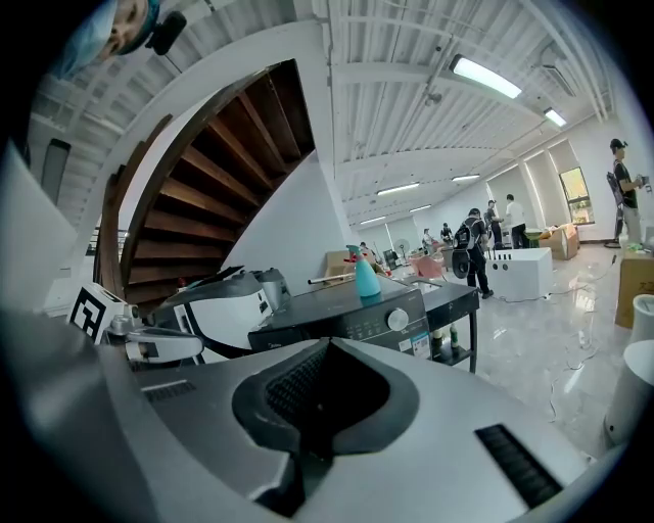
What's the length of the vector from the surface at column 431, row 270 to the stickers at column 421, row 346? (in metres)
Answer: 3.09 m
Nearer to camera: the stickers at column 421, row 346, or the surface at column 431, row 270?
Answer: the stickers at column 421, row 346
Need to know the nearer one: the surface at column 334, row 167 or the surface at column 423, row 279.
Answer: the surface at column 423, row 279
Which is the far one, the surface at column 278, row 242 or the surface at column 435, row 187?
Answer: the surface at column 435, row 187
